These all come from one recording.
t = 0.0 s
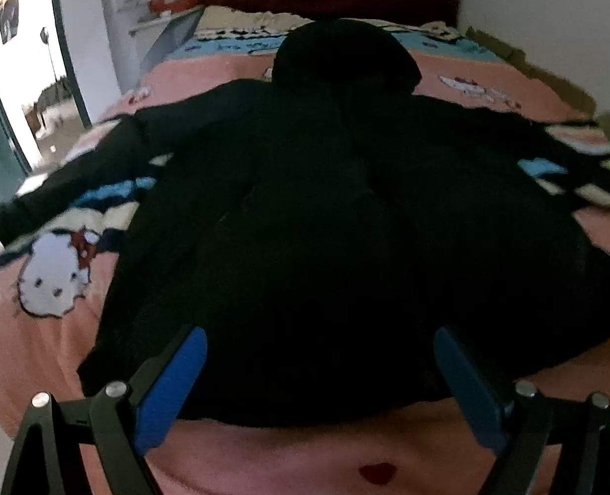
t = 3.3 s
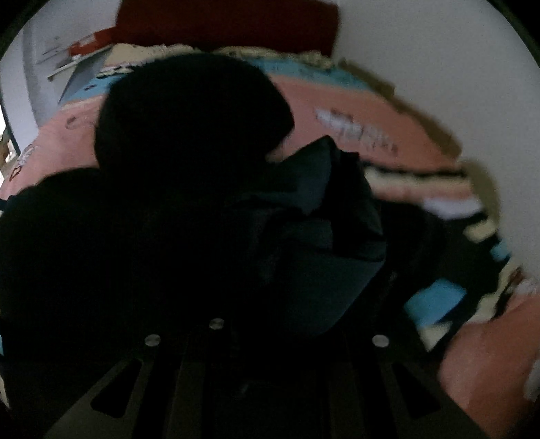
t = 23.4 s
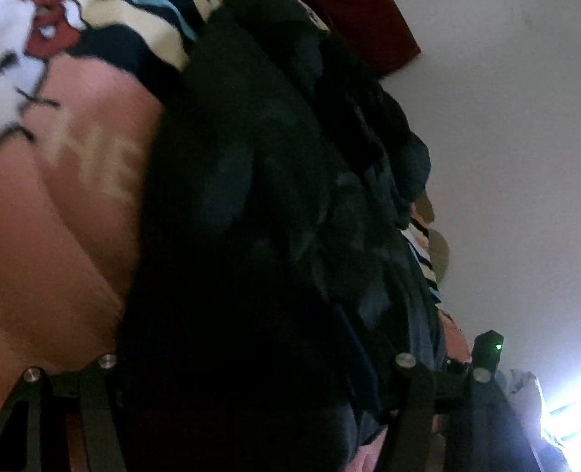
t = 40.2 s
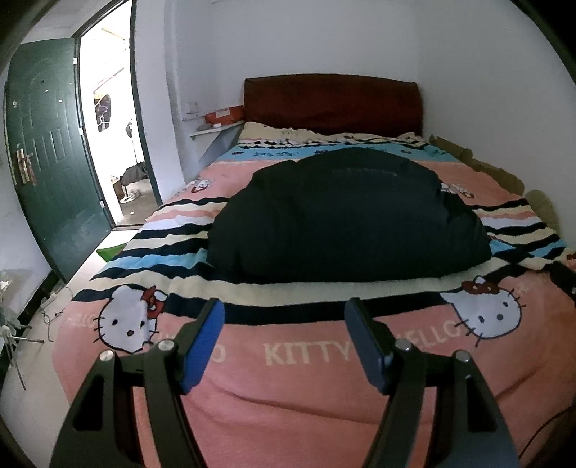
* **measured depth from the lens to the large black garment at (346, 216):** 30 cm
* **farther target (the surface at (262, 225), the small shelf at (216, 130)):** the small shelf at (216, 130)
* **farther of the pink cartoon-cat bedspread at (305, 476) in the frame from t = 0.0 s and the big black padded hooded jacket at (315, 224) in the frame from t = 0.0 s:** the big black padded hooded jacket
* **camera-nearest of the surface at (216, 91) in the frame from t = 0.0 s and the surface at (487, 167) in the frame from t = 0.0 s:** the surface at (487, 167) in the frame from t = 0.0 s
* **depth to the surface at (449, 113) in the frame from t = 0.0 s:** 47 cm
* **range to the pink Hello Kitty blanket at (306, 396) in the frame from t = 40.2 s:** 18 cm
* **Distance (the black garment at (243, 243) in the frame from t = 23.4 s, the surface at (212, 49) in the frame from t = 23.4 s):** 13 cm
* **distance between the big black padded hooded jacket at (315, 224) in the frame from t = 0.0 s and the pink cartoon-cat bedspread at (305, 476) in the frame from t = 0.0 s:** 18 cm
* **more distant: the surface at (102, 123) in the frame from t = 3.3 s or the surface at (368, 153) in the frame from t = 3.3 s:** the surface at (368, 153) in the frame from t = 3.3 s
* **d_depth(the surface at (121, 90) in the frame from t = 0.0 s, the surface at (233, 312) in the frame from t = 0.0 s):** 92 cm
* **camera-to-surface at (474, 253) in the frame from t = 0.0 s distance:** 20 cm
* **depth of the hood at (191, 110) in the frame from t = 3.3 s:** 25 cm
